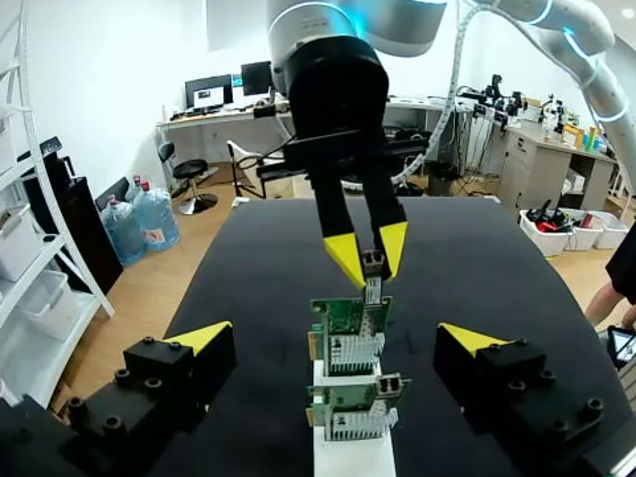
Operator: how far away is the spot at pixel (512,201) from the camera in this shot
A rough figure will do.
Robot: 67 inches
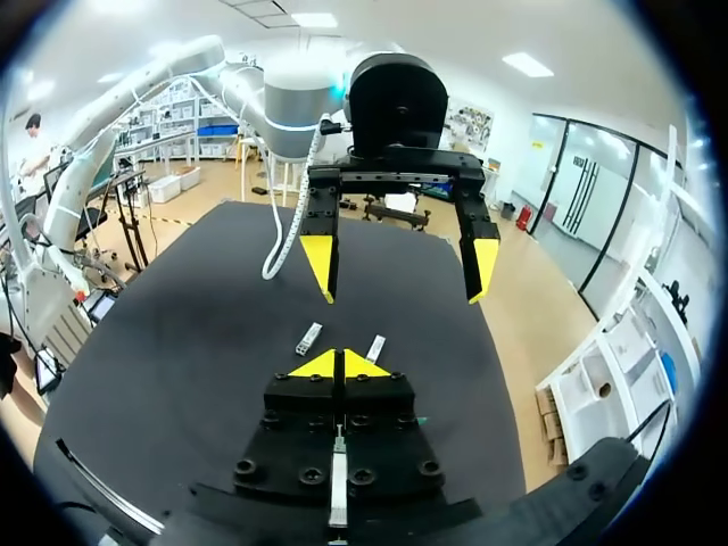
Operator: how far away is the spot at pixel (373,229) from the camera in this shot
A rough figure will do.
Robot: 25 inches
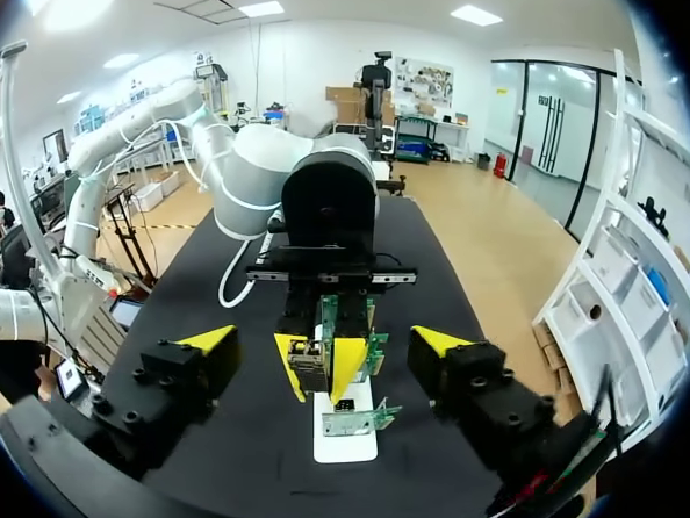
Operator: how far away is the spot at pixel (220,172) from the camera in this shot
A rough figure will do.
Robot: 13 inches
